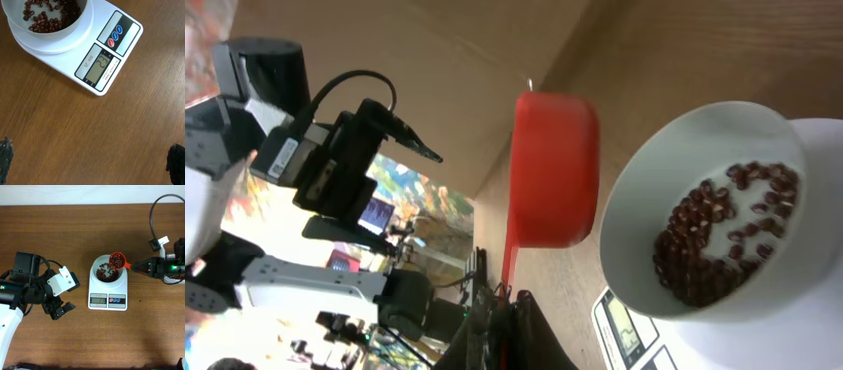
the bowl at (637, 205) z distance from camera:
22.9 cm.
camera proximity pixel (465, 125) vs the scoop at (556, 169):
The scoop at (556, 169).
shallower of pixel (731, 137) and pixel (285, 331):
Pixel (731, 137).
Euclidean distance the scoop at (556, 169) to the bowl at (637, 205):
15.2 cm.
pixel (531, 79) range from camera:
93.3 cm.
